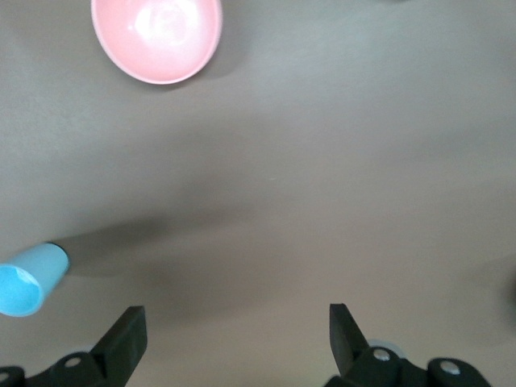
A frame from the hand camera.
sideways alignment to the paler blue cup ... Left: 27.7 centimetres.
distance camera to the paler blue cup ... 39.1 centimetres.
